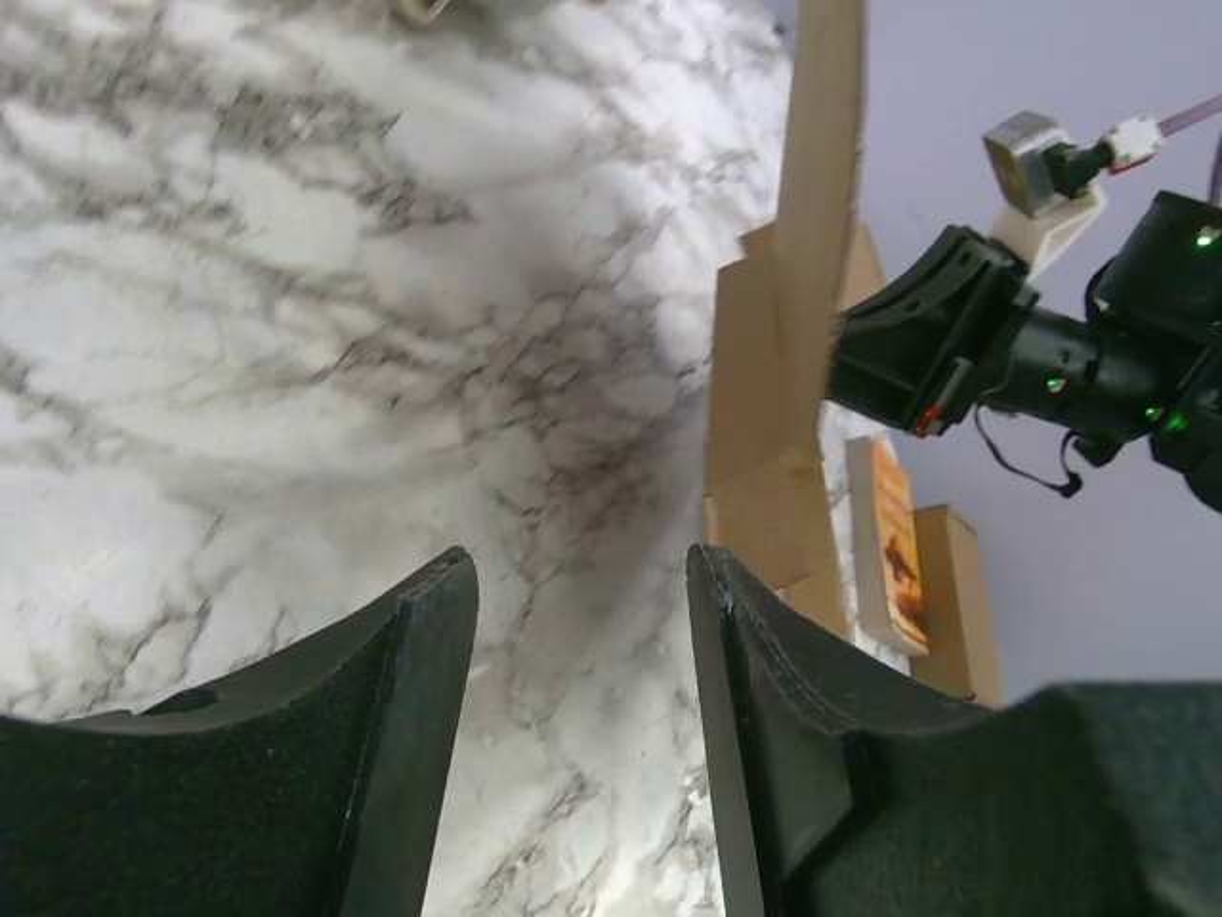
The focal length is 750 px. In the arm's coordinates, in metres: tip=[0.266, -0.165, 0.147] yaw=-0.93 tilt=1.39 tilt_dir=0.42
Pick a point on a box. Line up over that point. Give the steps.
Box: pixel (783, 383)
Going straight down, the gripper lands at: (253, 645)
Offset right in the picture ~ 0.085 m
Offset up in the picture ~ 0.075 m
Picture right, in the arm's axes = (cos(yaw), sin(yaw)) = (cos(-0.93), sin(-0.93)) = (0.598, -0.802)
Picture up, in the arm's axes = (-sin(yaw), cos(yaw)) = (0.802, 0.598)
Move = offset right * picture right + offset up * picture up = 0.085 * (0.598, -0.802) + 0.075 * (0.802, 0.598) = (0.111, -0.023) m
Goal = tip + move = (0.266, -0.165) + (0.111, -0.023) = (0.377, -0.188) m
Distance to move = sqrt(0.111**2 + (-0.023)**2) = 0.113 m
Lined up before moving (within 0.02 m)? 0.113 >= 0.02, so no
